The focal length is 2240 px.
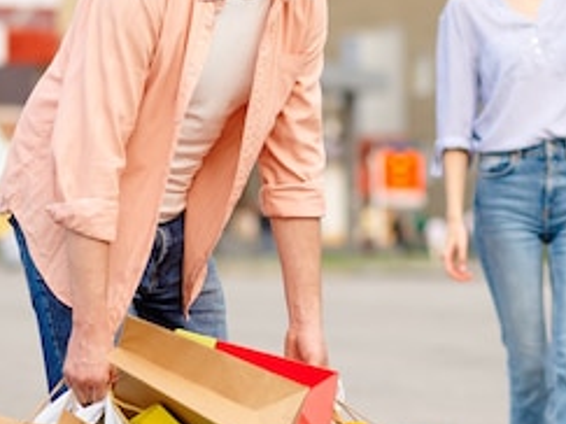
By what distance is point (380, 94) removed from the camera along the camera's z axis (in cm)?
7928

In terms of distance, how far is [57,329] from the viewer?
4.77 m

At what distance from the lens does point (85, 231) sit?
4494 mm

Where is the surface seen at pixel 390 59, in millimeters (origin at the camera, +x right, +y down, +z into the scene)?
(3719, -5299, 77618)

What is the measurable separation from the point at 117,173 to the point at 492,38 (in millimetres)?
2448

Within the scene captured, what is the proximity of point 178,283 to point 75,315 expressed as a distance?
49 cm

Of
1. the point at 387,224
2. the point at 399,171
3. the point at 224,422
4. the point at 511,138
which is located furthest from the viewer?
the point at 387,224

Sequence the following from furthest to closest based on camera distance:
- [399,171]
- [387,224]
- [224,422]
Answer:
[387,224] → [399,171] → [224,422]

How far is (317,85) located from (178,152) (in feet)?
1.15

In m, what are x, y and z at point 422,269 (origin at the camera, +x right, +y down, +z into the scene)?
(2.85, 1.17, 45.72)

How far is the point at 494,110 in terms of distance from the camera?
6.81 metres

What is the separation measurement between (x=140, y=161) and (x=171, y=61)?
0.22m

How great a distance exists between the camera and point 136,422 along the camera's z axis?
14.5ft

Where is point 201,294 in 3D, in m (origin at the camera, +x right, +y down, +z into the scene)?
(-0.18, 0.19, 5.09)

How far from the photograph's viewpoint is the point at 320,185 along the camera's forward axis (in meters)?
4.97

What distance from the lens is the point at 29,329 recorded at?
20564 millimetres

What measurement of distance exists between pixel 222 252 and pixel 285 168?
50.4 meters

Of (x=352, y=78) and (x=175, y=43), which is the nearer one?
(x=175, y=43)

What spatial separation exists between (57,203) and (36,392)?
28.7ft

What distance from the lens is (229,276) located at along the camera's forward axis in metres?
41.5

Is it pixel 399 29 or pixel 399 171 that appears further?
pixel 399 29

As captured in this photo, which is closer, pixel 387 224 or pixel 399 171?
pixel 399 171

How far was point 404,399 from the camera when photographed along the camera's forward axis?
12732 millimetres
